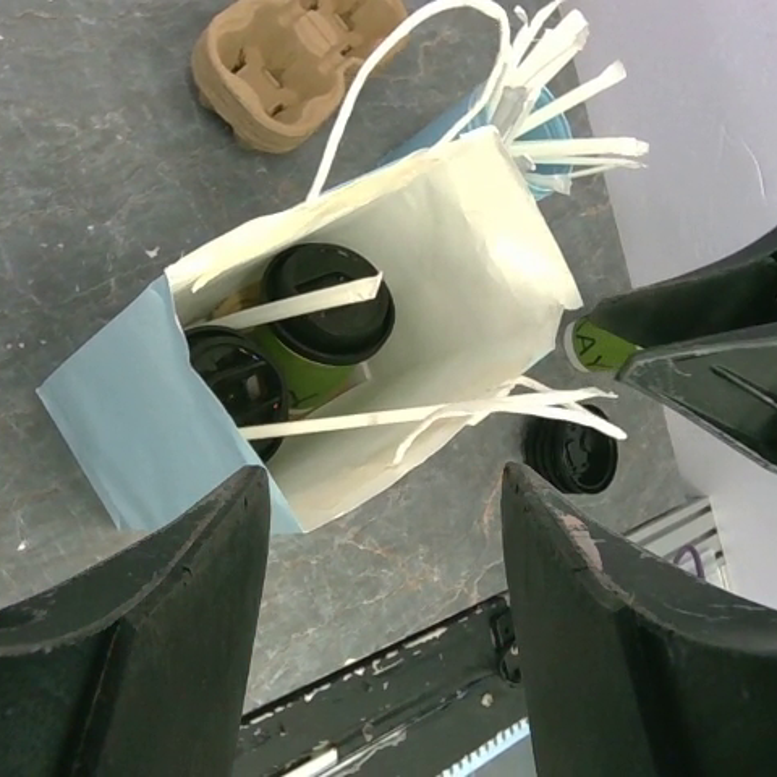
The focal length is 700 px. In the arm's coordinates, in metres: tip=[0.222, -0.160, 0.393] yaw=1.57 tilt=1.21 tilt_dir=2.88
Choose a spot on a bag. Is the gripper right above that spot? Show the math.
Bag: at (439, 217)
Going straight down, the gripper lands at: (50, 538)
Gap right in the image ≈ 0.161 m
Gap up in the image ≈ 0.186 m
Image right, in the arm's axes = (cos(yaw), sin(yaw)) = (cos(1.57), sin(1.57)) = (0.001, 1.000)
Image up, in the arm's axes = (-sin(yaw), cos(yaw)) = (-1.000, 0.001)
Move = gap right * image right + gap up * image up = 0.161 * (0.001, 1.000) + 0.186 * (-1.000, 0.001) = (-0.186, 0.161) m
New position = tip + move = (0.222, -0.160) + (-0.186, 0.161) = (0.036, 0.001) m
Distance to move = sqrt((-0.186)^2 + 0.161^2) = 0.246 m
Lined up (within 0.02 m)? 0.246 >= 0.02, so no
